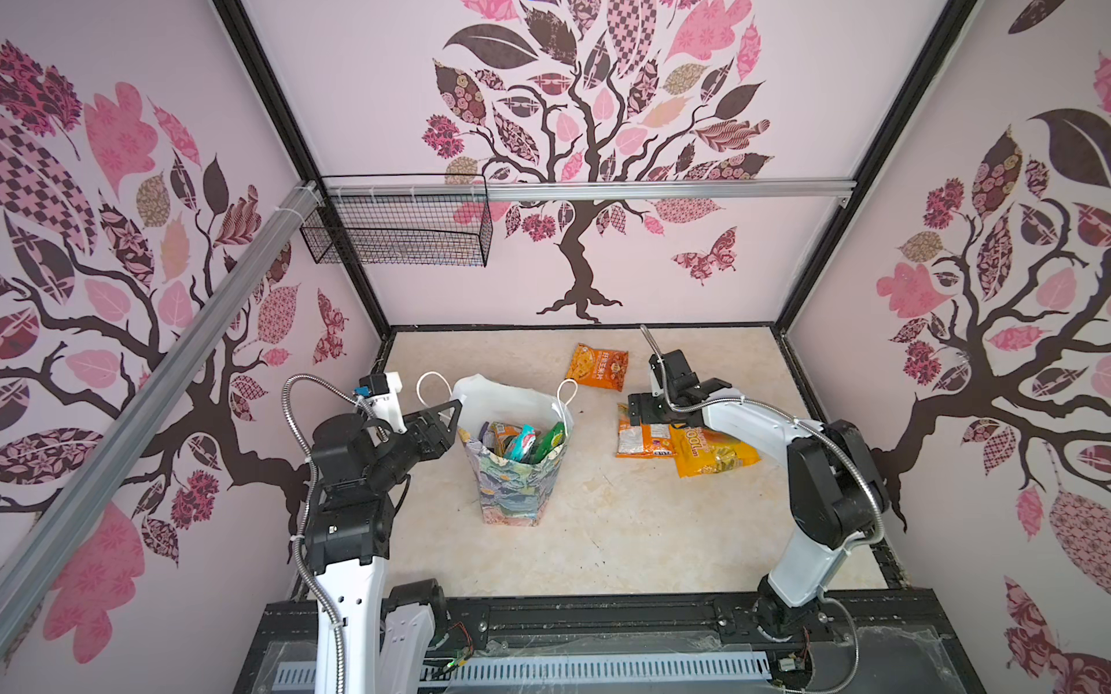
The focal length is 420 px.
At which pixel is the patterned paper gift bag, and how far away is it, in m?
(515, 441), 0.737 m
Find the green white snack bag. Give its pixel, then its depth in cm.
(555, 436), 77.2 cm
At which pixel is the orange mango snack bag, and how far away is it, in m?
(504, 433), 0.902 m
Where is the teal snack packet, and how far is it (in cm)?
(524, 447), 74.3 cm
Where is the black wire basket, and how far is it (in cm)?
(378, 232), 122.7 cm
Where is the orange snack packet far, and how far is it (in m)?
(606, 369), 1.106 m
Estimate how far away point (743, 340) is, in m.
1.212
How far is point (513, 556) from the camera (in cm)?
83.6
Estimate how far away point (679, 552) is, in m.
0.841
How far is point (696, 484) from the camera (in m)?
0.928
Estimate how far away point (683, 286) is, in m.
1.193
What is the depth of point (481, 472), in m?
0.721
